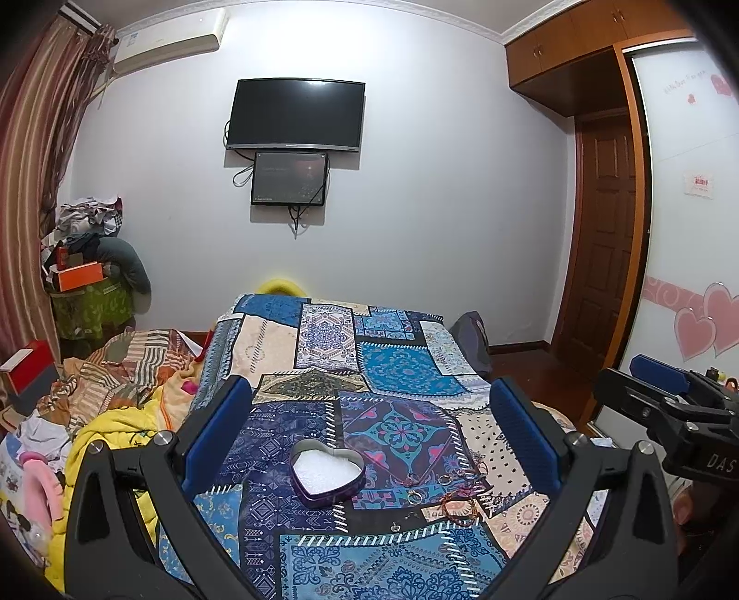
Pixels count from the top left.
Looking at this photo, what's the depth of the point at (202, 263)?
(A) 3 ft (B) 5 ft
(B)

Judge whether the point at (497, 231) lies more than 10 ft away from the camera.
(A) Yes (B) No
(B)

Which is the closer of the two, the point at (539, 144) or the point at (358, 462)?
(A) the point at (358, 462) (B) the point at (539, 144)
(A)

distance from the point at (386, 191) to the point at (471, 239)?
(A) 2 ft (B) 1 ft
(A)

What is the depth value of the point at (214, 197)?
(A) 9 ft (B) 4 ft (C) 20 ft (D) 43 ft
(B)

